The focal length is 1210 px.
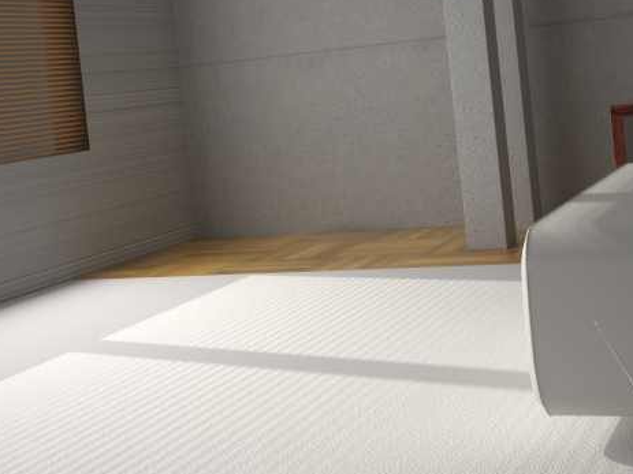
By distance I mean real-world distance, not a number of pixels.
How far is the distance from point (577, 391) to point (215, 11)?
201 inches

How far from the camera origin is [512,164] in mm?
6455

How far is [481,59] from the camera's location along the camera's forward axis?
5.82m

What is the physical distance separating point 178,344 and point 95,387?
0.57 m

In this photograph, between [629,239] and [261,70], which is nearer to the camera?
[629,239]

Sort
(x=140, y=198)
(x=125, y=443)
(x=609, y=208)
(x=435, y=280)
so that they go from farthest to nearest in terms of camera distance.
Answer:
(x=140, y=198)
(x=435, y=280)
(x=125, y=443)
(x=609, y=208)

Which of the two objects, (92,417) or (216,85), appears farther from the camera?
(216,85)

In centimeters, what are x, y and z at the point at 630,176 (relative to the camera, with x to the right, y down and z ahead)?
(96, -18, 367)

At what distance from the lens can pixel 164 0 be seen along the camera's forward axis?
7.42m

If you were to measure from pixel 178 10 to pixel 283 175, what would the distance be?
1.24 m

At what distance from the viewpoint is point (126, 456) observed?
3.17 metres

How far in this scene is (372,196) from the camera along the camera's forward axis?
7.18 metres

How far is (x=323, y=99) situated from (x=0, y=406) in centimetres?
376

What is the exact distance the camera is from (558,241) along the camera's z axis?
2.75 meters

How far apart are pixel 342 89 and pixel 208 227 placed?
1.27 m

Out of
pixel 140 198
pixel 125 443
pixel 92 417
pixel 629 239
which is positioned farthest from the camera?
pixel 140 198

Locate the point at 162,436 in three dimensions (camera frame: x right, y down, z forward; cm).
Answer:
(-42, 53, 332)

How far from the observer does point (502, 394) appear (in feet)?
11.1

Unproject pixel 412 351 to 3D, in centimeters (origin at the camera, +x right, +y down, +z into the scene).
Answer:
(31, 37, 399)

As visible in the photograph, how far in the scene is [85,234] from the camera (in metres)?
6.57

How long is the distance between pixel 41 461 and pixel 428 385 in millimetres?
1099

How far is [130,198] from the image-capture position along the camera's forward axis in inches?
275
